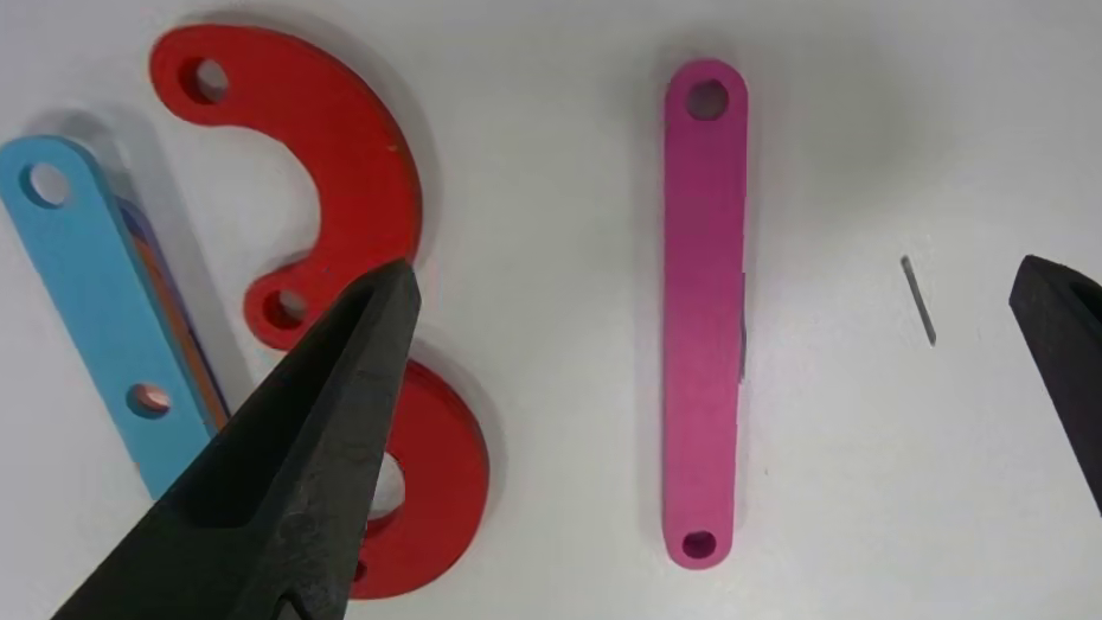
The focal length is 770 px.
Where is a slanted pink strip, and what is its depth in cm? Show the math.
Pixel: (704, 307)
Endpoints: (663, 313), (744, 314)
Span in pixels = √((744 − 663)² + (314 − 313)²) = 81 px
Actual span ≈ 1.9 cm
Depth = focal length × actual span / span in pixels = 770 × 1.9 / 81 = 18.1 cm
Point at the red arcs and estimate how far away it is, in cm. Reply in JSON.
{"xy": [328, 190], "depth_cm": 16.2}
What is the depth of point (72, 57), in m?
0.16
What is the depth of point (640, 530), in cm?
20.7
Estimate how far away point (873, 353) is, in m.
0.19
